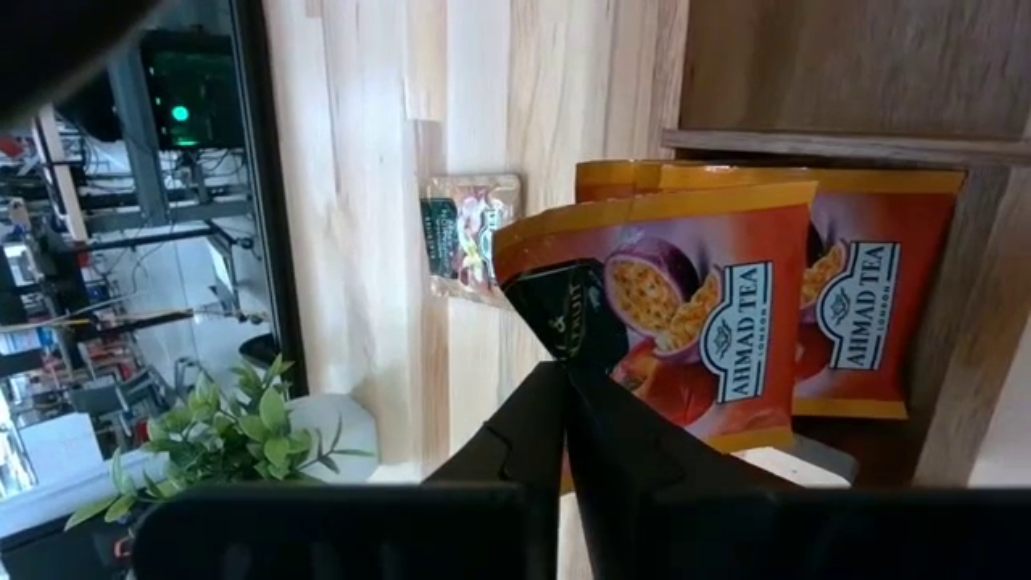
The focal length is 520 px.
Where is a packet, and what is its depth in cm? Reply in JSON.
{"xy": [650, 281], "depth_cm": 10.4}
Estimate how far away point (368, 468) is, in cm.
41.1
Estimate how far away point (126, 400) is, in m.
2.605
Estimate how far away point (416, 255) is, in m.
0.313
